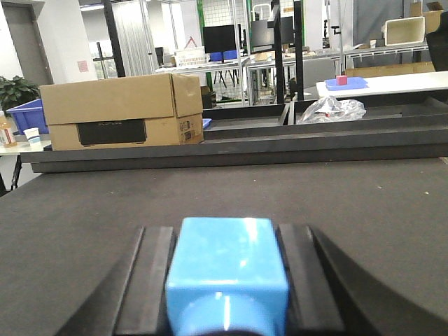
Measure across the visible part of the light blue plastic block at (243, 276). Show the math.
Physical span ≈ 2.9 cm
Endpoints: (167, 276), (288, 276)
Span in pixels = 288 - 167 = 121 px
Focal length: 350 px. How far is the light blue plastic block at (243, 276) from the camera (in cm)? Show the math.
Distance from the camera = focal length * physical span / span in pixels = 350 * 2.9 / 121 = 8.4 cm
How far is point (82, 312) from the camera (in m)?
0.079
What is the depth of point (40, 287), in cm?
60.7
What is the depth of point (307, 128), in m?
1.189
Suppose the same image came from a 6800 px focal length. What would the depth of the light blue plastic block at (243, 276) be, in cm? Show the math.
Distance from the camera = focal length * physical span / span in pixels = 6800 * 2.9 / 121 = 163.0 cm
